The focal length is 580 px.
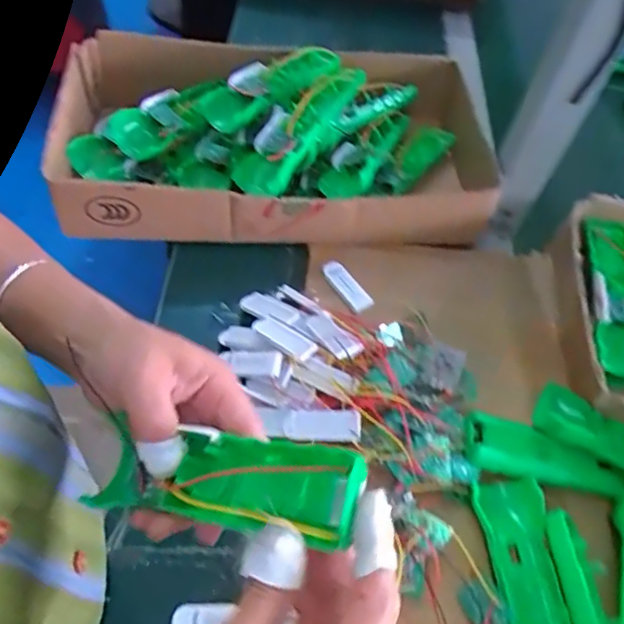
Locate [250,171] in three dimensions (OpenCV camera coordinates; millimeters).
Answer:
(-57, -130, 537)

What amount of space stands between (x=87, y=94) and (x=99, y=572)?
19.02 inches

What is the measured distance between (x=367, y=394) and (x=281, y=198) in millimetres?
191

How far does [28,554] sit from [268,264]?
1.158ft

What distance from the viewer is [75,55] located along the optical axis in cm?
58.5

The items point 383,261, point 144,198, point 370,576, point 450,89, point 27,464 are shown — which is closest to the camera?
point 370,576

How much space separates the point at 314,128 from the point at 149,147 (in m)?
0.156

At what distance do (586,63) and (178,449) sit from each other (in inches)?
38.30

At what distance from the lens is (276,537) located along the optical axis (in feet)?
0.773

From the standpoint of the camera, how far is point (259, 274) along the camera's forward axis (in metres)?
0.577

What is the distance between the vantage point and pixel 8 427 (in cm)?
28.7

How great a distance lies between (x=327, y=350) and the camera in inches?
18.12

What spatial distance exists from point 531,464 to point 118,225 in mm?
405

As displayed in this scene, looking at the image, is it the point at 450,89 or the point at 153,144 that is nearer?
the point at 153,144

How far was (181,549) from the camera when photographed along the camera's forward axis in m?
0.408

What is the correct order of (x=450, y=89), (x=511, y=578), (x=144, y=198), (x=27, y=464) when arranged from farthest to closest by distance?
(x=450, y=89) → (x=144, y=198) → (x=511, y=578) → (x=27, y=464)

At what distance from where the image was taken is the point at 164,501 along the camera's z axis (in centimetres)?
28.6

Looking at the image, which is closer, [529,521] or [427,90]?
[529,521]

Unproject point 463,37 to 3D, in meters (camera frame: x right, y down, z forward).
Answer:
(0.208, -0.377, 0.795)

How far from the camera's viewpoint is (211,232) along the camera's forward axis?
1.796 ft

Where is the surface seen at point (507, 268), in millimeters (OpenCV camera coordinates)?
(194, -43, 577)

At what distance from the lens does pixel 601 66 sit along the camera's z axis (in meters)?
0.871

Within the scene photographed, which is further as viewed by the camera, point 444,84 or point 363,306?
point 444,84
